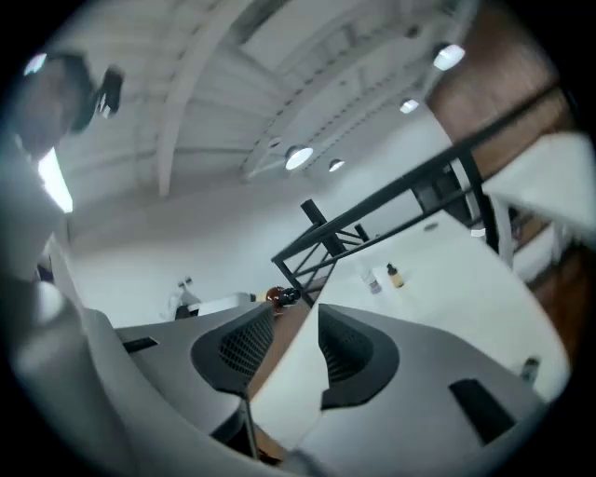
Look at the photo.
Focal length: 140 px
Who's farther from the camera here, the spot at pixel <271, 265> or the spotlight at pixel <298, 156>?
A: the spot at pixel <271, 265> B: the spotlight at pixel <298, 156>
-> A
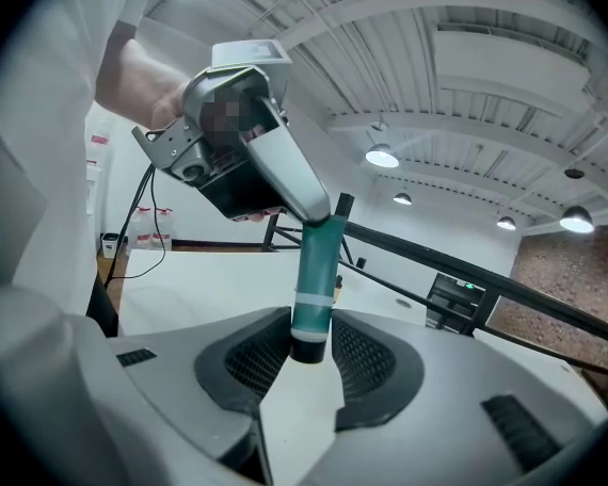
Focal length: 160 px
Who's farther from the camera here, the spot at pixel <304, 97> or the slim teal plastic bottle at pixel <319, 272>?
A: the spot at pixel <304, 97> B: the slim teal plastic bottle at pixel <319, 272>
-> A
